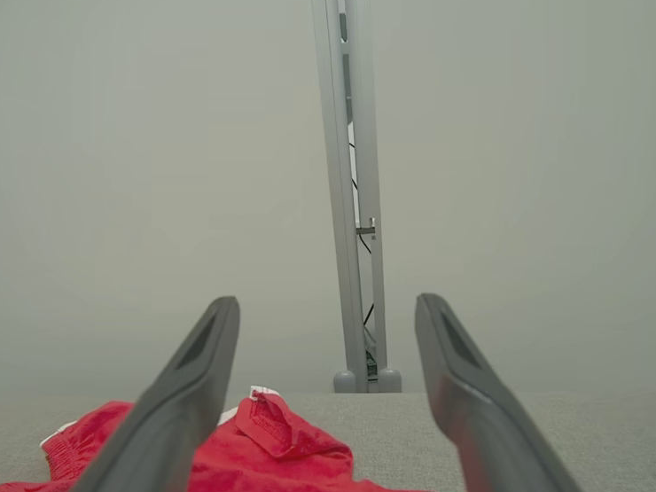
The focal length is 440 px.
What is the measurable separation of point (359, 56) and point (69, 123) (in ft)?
1.474

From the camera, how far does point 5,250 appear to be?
0.728 metres

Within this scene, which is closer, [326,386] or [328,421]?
[328,421]

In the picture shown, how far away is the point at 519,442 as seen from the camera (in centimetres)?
6.6

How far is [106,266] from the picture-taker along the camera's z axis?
2.368 ft

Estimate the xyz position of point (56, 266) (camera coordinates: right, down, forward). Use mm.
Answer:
(-460, 35, 728)

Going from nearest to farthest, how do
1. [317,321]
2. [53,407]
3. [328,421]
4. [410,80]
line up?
[328,421]
[53,407]
[410,80]
[317,321]

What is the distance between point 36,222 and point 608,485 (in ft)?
2.698

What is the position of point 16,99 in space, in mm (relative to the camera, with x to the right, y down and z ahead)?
(-479, -225, 668)

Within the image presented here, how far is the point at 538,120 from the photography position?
24.08 inches

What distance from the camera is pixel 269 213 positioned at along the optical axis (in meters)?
0.682

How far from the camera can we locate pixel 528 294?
0.670 m

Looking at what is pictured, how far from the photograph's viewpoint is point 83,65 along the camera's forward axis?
651 mm

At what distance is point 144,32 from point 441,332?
0.693 m

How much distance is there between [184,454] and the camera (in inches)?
2.90

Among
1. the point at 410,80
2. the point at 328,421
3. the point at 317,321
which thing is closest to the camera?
the point at 328,421

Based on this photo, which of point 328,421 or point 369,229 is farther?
point 369,229

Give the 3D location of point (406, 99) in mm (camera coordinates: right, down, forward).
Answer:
(110, -205, 628)

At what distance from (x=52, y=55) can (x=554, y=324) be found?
0.861m

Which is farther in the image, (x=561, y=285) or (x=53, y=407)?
(x=561, y=285)

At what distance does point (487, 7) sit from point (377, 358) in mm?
539

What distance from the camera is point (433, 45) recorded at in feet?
1.993

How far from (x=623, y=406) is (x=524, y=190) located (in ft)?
1.084
